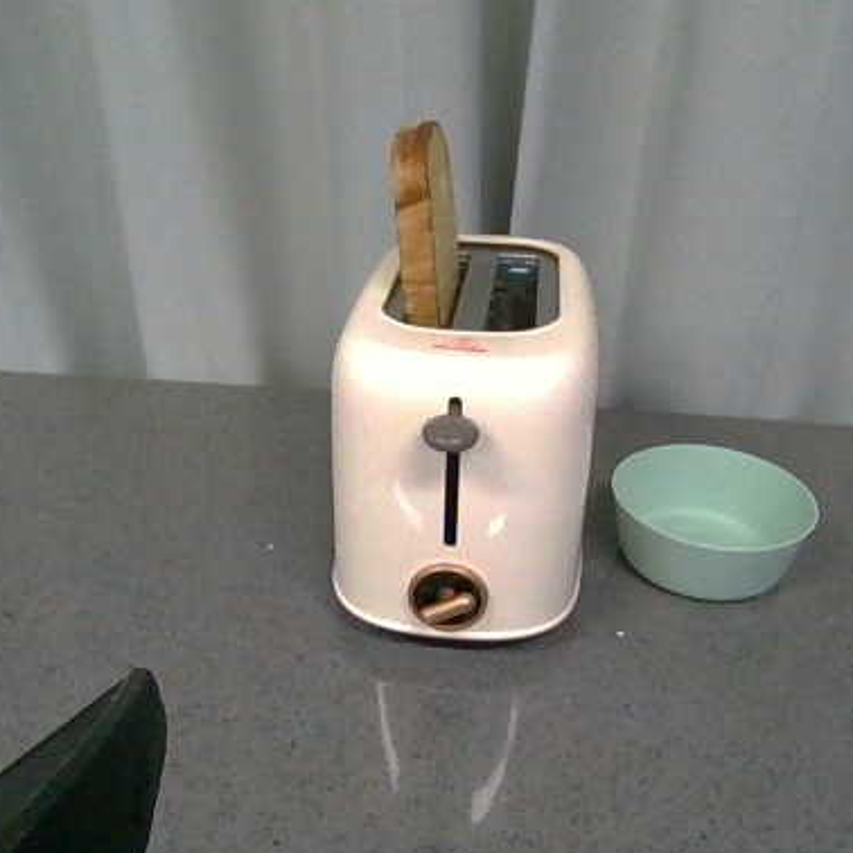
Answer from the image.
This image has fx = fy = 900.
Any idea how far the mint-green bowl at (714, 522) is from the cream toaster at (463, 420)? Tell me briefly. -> Approximately 26.8 cm.
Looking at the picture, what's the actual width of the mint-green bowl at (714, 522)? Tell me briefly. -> Something like 11.4 cm.
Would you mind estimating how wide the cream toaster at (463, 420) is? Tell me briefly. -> Best guess: 12.0 cm.
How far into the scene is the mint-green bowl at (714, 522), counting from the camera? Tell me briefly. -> 58.7 cm from the camera.
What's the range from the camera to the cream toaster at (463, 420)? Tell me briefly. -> Somewhere near 38.4 cm.
